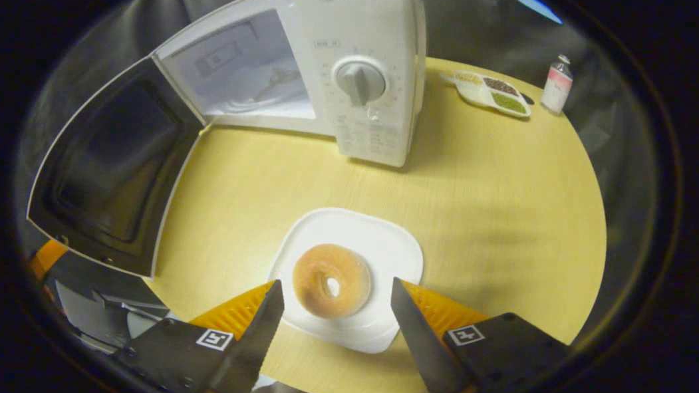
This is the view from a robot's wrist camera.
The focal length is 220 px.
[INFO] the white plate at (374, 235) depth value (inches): 8.2
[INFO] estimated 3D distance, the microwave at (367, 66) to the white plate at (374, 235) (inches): 6.8
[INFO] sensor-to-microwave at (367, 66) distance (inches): 5.2
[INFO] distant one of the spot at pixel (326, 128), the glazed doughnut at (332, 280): spot at pixel (326, 128)
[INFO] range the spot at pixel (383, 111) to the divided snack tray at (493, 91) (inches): 12.5
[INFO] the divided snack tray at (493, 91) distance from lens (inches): 11.5
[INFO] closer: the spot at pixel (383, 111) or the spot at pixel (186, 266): spot at pixel (383, 111)
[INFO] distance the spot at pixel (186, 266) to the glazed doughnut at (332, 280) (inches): 9.0
